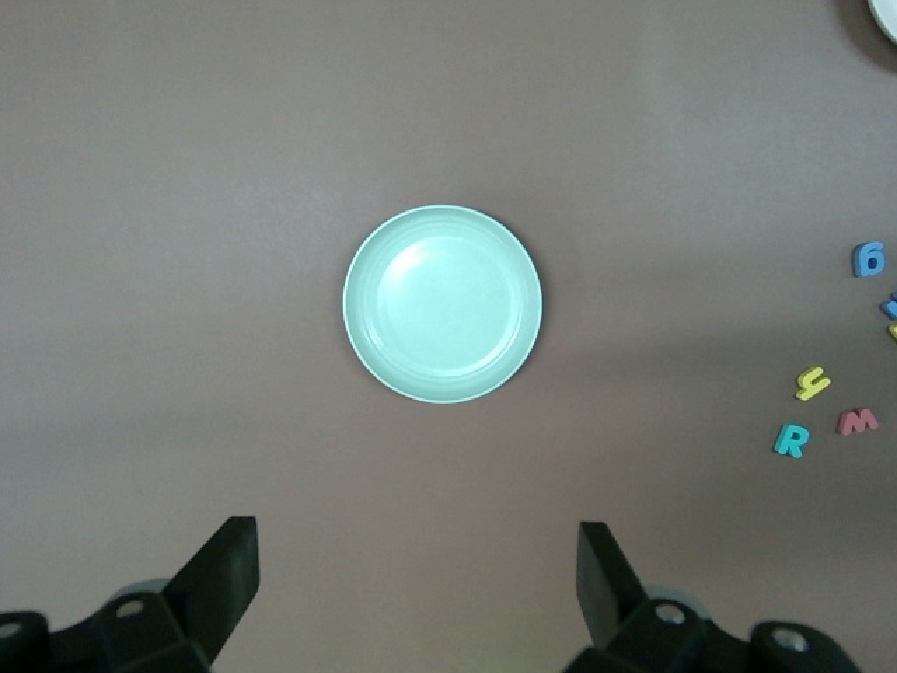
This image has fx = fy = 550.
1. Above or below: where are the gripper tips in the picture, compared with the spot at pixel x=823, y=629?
Above
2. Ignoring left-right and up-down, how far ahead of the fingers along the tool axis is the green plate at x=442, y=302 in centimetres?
Around 40.8cm
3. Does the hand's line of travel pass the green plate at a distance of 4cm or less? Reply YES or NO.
NO
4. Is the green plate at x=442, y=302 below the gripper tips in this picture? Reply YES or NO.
NO
